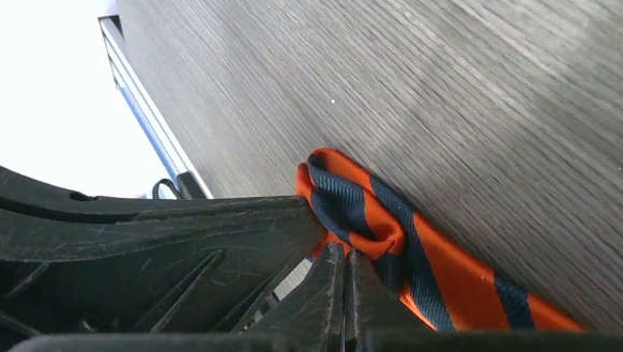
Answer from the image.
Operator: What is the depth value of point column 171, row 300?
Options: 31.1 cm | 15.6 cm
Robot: 15.6 cm
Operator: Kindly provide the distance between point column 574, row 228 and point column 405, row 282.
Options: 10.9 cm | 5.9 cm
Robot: 5.9 cm
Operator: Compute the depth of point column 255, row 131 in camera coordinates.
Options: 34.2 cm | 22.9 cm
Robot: 22.9 cm
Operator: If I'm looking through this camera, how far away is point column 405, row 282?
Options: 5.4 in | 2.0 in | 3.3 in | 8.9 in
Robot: 5.4 in
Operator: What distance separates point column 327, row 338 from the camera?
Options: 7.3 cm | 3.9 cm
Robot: 7.3 cm
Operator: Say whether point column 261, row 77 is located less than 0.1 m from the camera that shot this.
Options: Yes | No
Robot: No
